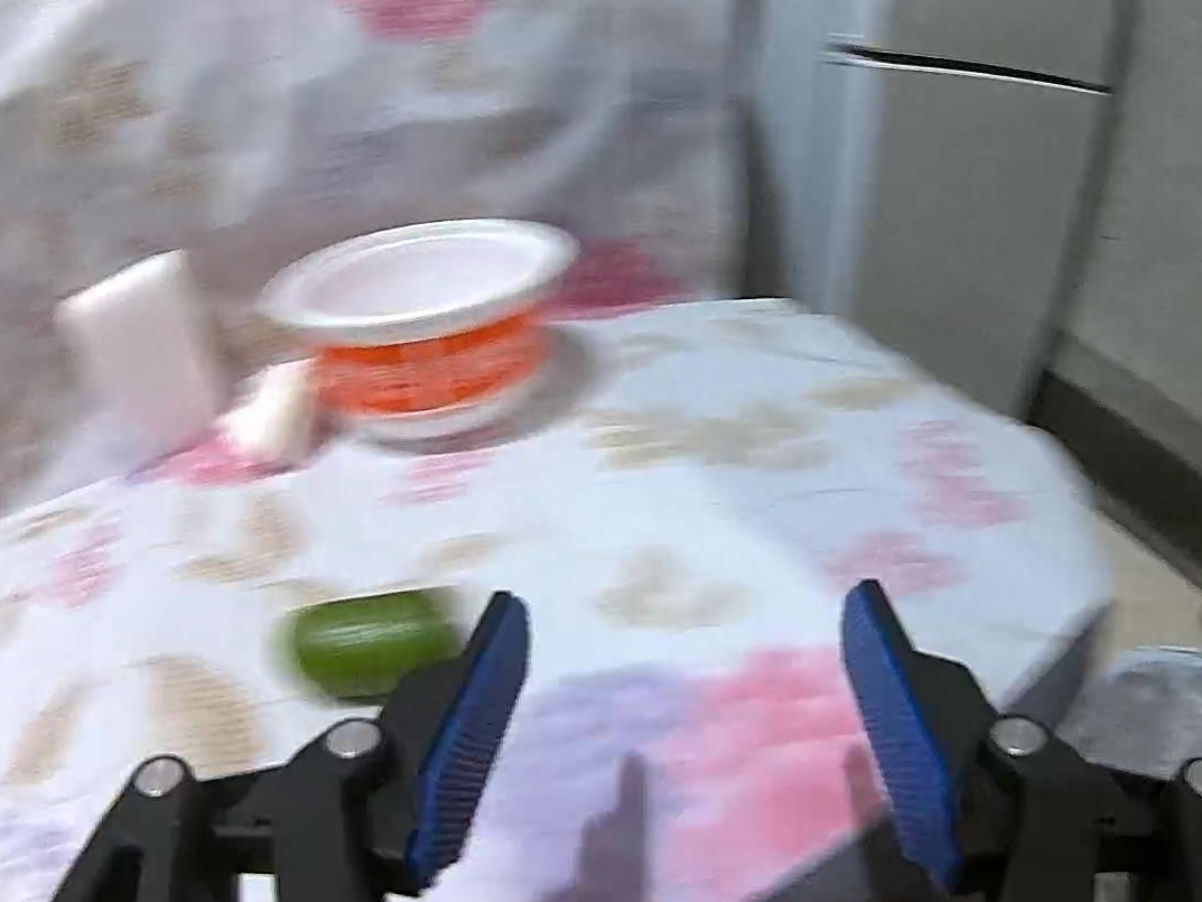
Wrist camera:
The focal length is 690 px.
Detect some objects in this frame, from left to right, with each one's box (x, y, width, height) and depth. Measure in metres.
- white rectangular block: [57, 251, 172, 206], 0.273 m
- orange and white bowl: [261, 220, 317, 221], 0.268 m
- green cucumber piece: [288, 591, 172, 110], 0.186 m

